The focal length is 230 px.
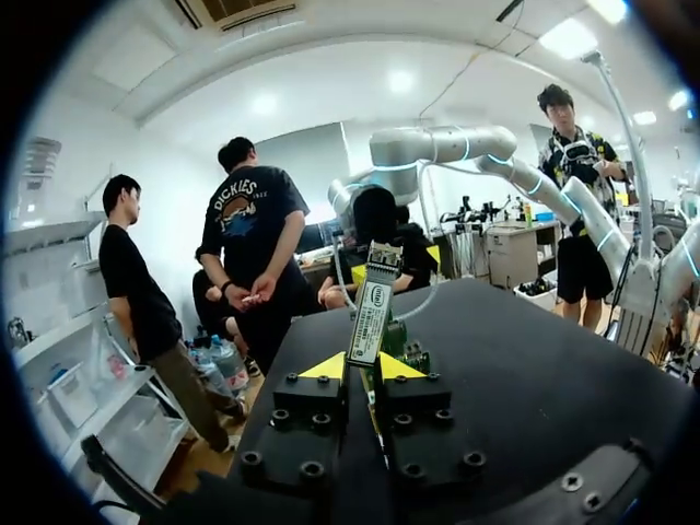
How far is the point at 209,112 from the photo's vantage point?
1.62 metres

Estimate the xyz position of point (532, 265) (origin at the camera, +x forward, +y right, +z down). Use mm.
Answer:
(1773, 1642, -23)

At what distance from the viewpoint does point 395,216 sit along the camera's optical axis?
35.1 centimetres

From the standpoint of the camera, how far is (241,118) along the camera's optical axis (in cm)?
202.4

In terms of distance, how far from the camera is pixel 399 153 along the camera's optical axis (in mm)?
435

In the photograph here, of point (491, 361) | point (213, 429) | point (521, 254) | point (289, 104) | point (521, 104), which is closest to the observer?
point (491, 361)

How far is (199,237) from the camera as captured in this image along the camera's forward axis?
7.578 ft

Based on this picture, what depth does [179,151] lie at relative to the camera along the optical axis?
1.89 meters

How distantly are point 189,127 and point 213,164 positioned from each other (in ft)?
3.66

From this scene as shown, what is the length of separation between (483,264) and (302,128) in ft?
9.76

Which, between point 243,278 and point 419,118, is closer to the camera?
point 243,278

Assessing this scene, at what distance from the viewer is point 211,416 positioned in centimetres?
79.9

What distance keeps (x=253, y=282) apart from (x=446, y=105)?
3.39 m

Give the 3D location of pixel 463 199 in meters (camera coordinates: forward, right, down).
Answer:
(2.299, 1.128, -0.754)

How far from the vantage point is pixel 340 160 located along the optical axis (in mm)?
2936

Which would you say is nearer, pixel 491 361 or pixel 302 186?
pixel 491 361

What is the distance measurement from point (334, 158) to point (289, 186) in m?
2.29

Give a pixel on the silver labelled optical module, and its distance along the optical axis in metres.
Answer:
(372,301), 0.097 metres
